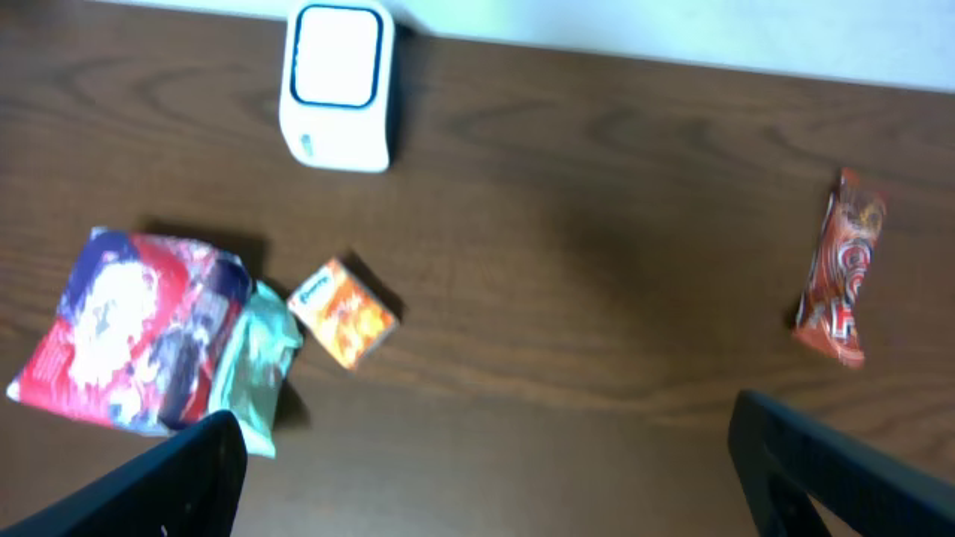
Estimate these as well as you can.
the packet at (117, 372) span across - 117 mm
the orange foil-wrapped snack bar at (827, 333) range from camera - 370 mm
